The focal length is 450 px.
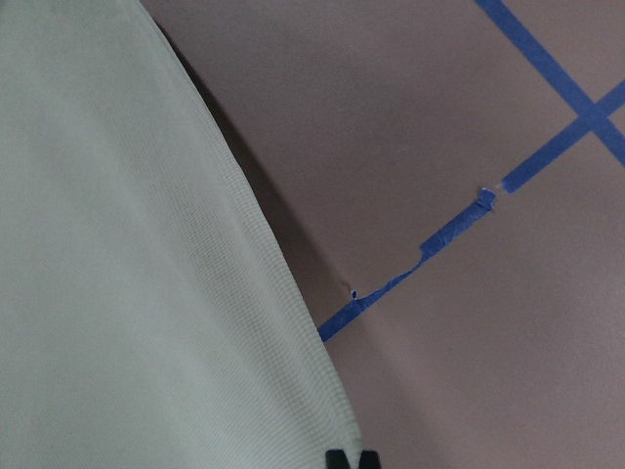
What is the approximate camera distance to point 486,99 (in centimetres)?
26.2

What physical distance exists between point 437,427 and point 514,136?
0.186 metres

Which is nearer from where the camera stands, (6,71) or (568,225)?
(568,225)

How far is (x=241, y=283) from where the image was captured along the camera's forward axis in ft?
0.754

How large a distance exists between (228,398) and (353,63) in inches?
8.23

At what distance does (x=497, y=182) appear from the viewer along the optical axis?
26.5 cm

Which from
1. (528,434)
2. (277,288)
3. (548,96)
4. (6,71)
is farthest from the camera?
(6,71)

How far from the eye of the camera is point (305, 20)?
0.282 meters

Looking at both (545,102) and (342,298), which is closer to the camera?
(545,102)

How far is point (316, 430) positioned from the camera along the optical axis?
18.0 centimetres

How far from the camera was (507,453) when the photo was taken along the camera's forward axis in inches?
11.07

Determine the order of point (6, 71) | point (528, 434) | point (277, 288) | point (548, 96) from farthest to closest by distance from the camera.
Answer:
point (6, 71)
point (528, 434)
point (548, 96)
point (277, 288)

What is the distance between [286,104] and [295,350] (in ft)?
0.542

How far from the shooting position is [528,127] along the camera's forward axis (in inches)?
10.17

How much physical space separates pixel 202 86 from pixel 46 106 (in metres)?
0.102

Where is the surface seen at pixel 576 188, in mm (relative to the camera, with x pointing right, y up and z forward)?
(149, 25, 256)

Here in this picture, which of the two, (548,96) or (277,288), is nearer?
(277,288)

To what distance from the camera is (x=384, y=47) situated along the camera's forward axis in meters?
0.273

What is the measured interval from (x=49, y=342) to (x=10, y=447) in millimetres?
81

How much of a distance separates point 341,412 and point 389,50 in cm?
20.9

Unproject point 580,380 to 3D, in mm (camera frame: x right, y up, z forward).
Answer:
(158, -87, 266)

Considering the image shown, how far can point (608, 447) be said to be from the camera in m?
0.266

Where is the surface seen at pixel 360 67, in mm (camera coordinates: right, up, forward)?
(29, 101, 277)
